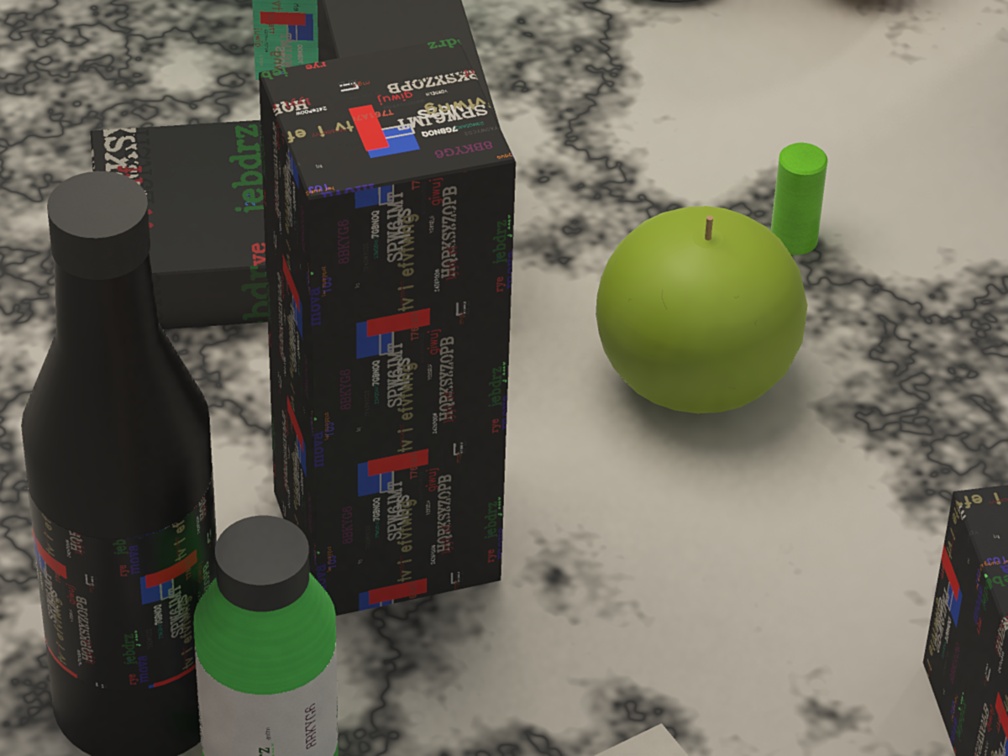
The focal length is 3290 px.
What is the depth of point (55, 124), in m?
1.36
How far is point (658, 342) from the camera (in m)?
1.21
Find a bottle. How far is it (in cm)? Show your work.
Pixel: (265, 647)
Edges: (195, 637), (335, 635)
Size in pixels = √((335 - 195)² + (637 - 635)²) = 140 px
Physical size ≈ 4.5 cm
Distance from the camera = focal length · physical size / size in pixels = 3290 · 4.5 / 140 = 105.8 cm
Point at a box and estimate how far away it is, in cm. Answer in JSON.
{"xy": [389, 318], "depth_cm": 108.0}
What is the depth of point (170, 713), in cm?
111.3
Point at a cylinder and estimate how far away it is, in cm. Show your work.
Pixel: (799, 196)
Edges: (774, 196), (823, 201)
Size in pixels = √((823 - 774)² + (201 - 196)²) = 49 px
Physical size ≈ 1.9 cm
Distance from the camera = focal length · physical size / size in pixels = 3290 · 1.9 / 49 = 127.6 cm
